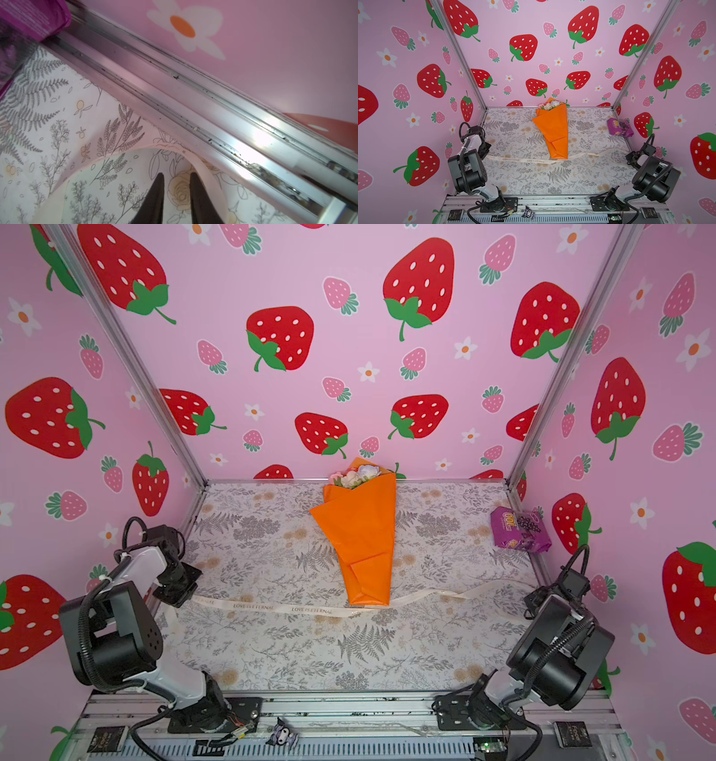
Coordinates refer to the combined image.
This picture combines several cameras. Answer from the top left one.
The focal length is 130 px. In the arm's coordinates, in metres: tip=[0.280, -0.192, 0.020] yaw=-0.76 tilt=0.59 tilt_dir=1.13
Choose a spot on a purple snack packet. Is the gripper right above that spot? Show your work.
Purple snack packet: at (29, 17)
Going straight down, the gripper lands at: (177, 175)
Gap right in the picture ≈ -0.143 m
Gap up in the picture ≈ 0.136 m
Picture right, in the arm's axes = (cos(yaw), sin(yaw)) = (cos(-0.76), sin(-0.76)) = (0.725, -0.689)
Picture up, in the arm's axes = (-sin(yaw), cos(yaw)) = (0.689, 0.725)
Move = gap right × picture right + gap up × picture up = -0.143 × (0.725, -0.689) + 0.136 × (0.689, 0.725) = (-0.010, 0.197) m
Goal = tip + move = (0.280, -0.192) + (-0.010, 0.197) = (0.270, 0.005) m
Distance to move = √((-0.010)² + 0.197²) = 0.197 m
Lined up (within 0.02 m)? 0.197 ≥ 0.02, so no
